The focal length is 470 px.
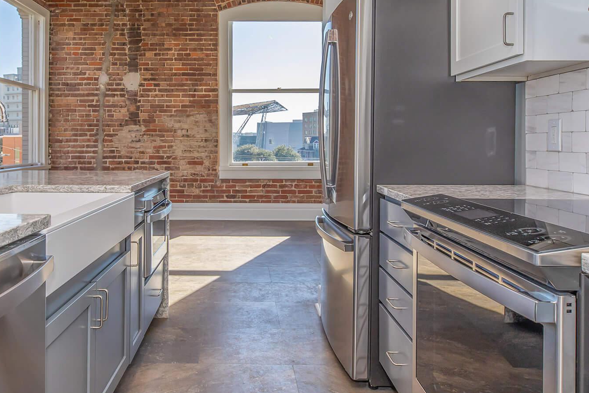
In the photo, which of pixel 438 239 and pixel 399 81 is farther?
pixel 399 81

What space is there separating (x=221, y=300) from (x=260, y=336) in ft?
1.90

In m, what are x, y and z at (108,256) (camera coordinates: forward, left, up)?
(1.76, 0.70, -0.22)

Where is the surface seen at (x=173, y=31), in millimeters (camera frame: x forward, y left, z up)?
(5565, 1513, 2052)

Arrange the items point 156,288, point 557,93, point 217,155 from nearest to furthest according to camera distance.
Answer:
point 557,93, point 156,288, point 217,155

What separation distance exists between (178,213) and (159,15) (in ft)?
8.10

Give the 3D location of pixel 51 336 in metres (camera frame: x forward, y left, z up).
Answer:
(1.24, 0.64, -0.36)

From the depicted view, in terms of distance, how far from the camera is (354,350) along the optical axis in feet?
7.16

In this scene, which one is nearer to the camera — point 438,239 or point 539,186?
point 438,239

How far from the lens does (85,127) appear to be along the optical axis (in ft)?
18.5

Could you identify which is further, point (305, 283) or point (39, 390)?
point (305, 283)

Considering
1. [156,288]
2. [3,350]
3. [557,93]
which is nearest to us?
[3,350]

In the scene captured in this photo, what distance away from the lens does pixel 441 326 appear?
1.39 m

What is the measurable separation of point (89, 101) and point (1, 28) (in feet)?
4.50

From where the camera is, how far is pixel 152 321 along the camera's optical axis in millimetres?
2719

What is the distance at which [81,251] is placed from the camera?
1.40 meters

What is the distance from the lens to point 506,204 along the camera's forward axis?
148 cm

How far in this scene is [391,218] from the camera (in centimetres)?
191

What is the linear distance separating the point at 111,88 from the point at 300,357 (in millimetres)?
4453

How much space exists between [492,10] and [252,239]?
140 inches

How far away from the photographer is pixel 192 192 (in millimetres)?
5822

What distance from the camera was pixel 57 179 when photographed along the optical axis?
2.27 meters

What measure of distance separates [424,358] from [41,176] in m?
2.03
